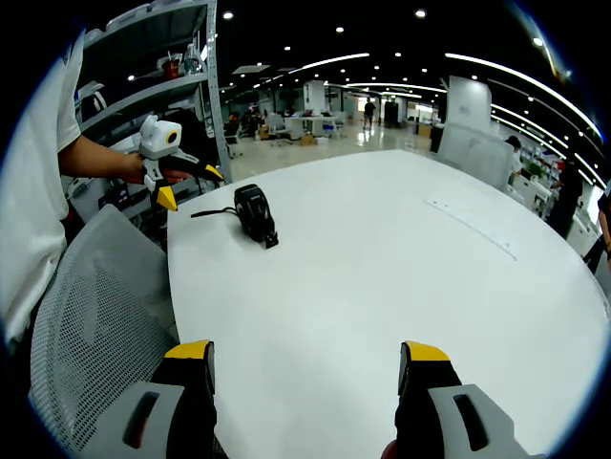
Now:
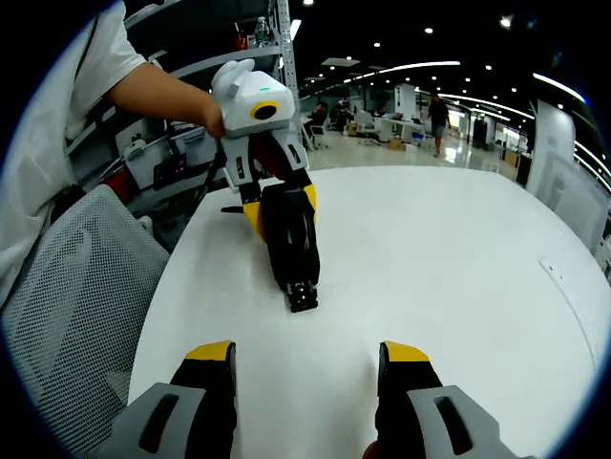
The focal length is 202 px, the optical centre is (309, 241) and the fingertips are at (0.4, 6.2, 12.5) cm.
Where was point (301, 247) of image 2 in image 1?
[263, 216]
